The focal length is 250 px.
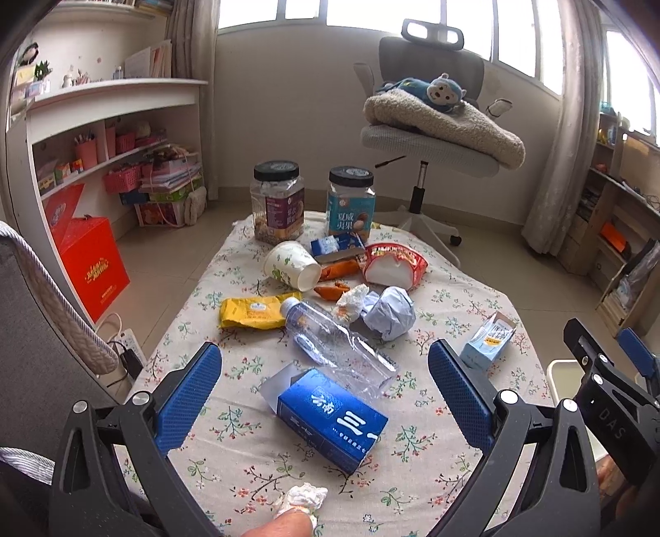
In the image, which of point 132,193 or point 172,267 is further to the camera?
point 132,193

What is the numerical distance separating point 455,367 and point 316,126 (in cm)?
136.2

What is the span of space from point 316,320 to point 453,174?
1.372m

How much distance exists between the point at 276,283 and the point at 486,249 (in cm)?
121.0

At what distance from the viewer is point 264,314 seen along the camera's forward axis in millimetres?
366

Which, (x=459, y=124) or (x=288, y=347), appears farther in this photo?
(x=459, y=124)

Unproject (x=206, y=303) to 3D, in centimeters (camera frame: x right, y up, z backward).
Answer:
(-19.5, -4.9, -38.3)

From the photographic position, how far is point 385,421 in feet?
0.713

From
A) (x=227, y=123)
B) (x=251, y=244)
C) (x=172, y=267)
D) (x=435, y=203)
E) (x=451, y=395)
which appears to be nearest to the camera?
(x=451, y=395)

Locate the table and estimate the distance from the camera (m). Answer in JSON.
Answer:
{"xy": [247, 450], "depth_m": 0.213}

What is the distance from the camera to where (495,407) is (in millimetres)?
60

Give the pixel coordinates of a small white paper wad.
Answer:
(306, 496)

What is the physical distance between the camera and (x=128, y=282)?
78.4 cm

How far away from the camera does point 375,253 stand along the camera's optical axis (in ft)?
1.499

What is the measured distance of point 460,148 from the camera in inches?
24.82

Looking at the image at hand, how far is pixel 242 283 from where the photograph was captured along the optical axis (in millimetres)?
436

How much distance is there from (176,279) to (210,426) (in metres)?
0.753

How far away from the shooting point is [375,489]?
0.185m

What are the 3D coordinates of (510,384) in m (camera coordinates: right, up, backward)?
(0.279, -0.167, -0.279)
